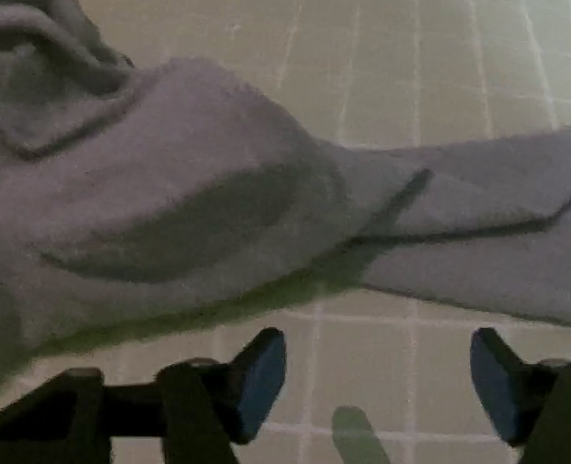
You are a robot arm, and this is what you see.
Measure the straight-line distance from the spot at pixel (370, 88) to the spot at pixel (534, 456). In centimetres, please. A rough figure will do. 26
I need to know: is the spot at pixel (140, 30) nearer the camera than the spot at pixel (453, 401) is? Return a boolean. false
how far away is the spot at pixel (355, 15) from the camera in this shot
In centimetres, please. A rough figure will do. 34
